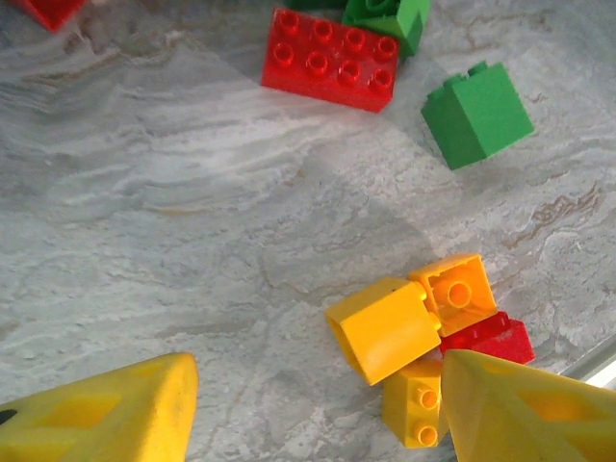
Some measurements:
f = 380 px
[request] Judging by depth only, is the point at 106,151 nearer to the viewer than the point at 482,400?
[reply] no
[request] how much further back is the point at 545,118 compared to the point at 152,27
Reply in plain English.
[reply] 4 cm.
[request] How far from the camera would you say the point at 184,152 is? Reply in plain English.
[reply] Roughly 18 cm from the viewpoint.
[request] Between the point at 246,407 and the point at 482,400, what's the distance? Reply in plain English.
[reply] Best guess: 14 cm.
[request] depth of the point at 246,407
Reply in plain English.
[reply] Maybe 18 cm.
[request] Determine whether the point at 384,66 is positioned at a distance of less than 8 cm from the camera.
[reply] no
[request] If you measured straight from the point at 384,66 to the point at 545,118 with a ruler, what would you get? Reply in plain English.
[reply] It comes to 11 cm.
